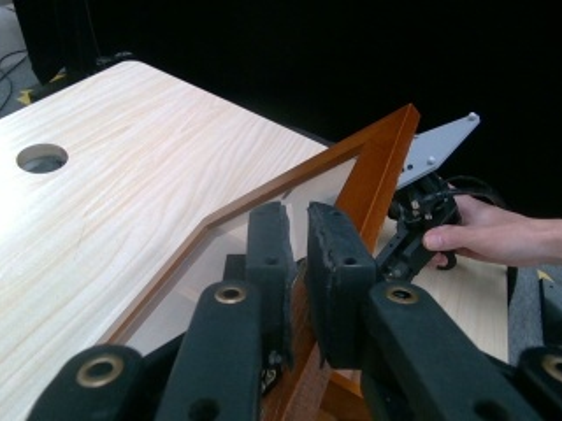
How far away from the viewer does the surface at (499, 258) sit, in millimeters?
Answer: 364 mm
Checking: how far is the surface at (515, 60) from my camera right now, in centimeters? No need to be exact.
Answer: 69 cm
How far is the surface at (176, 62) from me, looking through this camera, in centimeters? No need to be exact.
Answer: 110 cm
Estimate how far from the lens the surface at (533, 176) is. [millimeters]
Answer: 778 mm
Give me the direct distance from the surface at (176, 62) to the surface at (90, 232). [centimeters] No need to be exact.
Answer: 89 cm
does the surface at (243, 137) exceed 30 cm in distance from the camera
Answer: yes
